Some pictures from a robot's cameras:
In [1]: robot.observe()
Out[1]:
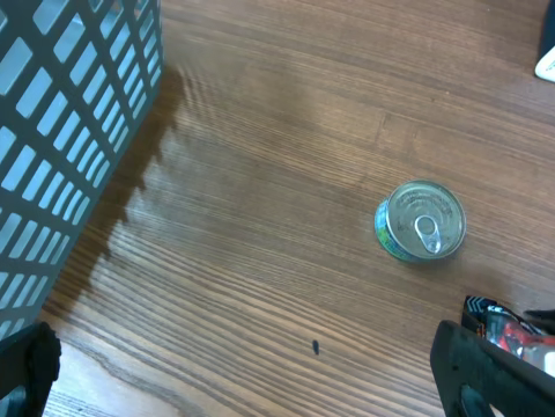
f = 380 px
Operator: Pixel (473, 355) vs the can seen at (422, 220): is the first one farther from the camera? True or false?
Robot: false
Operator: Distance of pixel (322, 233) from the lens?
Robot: around 0.377 m
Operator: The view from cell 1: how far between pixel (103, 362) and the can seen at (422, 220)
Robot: around 0.318 m
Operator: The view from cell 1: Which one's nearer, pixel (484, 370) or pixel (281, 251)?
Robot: pixel (484, 370)
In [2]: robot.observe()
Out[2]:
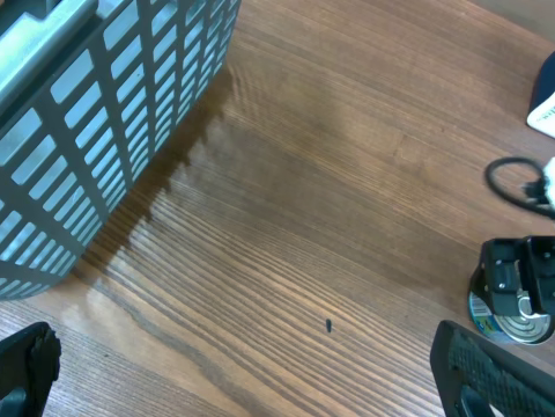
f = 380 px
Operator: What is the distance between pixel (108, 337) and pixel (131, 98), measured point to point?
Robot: around 0.229 m
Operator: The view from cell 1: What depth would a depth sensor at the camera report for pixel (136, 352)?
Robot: around 0.329 m
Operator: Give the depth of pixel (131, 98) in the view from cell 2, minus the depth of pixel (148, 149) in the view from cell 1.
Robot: -0.153 m
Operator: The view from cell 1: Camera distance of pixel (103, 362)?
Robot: around 0.323 m
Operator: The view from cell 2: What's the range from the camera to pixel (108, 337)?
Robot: around 0.336 m
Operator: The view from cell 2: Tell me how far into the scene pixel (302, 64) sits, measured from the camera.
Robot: around 0.488 m
